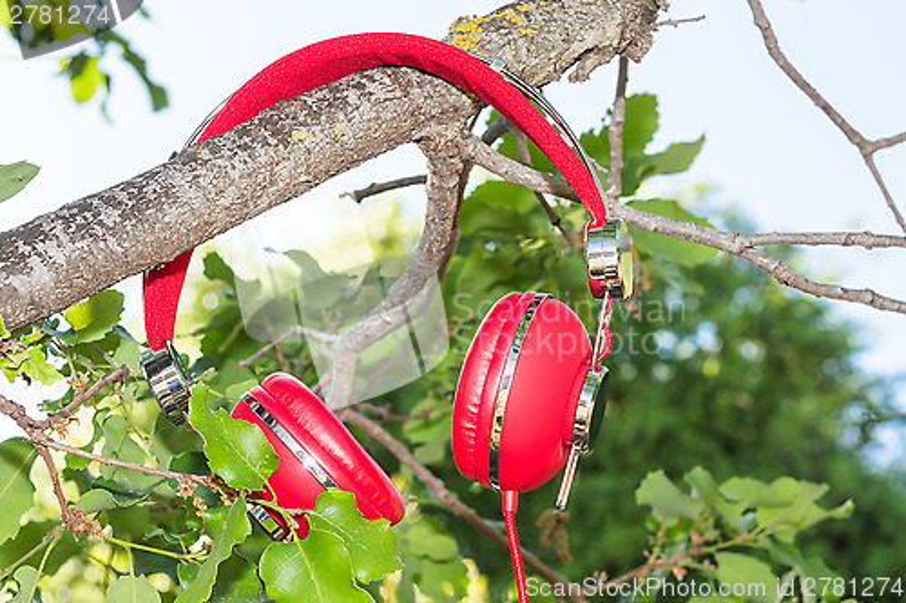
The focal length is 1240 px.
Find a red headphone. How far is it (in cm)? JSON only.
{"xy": [506, 354], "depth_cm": 49.7}
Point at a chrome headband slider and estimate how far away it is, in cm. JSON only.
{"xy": [609, 259], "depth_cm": 48.2}
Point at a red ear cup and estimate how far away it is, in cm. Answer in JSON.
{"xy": [520, 393], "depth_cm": 49.5}
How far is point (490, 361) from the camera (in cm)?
50.2
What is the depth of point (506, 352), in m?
0.497
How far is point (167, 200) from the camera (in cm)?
45.5
